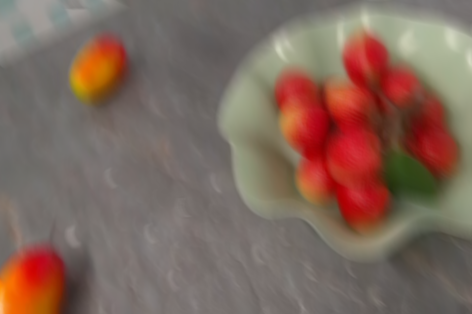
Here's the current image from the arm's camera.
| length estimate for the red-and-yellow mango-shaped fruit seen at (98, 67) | 0.07 m |
